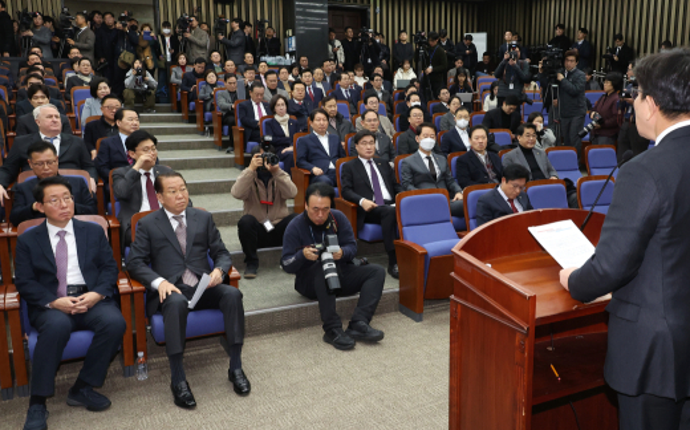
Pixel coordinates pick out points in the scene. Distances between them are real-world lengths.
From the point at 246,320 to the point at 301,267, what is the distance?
1.49 ft

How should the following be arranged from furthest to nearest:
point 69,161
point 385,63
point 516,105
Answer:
point 385,63, point 516,105, point 69,161

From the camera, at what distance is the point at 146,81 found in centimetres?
809

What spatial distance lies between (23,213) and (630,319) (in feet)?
11.1

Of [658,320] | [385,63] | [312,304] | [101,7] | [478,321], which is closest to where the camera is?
[658,320]

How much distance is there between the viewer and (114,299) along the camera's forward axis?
2.99m

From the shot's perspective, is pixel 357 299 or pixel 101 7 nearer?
pixel 357 299

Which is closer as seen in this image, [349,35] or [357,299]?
[357,299]

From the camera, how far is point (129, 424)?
2529 millimetres

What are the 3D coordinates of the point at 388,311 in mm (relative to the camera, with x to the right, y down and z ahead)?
(291, 646, 3800)

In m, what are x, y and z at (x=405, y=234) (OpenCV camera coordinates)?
(0.40, 0.13, 3.75)

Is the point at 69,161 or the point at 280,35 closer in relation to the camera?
the point at 69,161

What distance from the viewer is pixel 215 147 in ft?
23.0

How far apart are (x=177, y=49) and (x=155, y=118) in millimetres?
2223

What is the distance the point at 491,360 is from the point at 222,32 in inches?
368

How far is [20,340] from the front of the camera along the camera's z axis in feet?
8.81

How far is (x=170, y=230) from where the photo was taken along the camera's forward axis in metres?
2.99

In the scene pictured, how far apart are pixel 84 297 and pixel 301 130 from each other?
144 inches

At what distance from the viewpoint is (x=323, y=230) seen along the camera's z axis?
3507mm

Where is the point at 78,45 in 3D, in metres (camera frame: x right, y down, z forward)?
(-3.95, -2.51, 8.66)

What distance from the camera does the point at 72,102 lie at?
22.2 ft

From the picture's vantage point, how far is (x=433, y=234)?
151 inches

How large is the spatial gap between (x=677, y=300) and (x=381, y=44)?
997cm
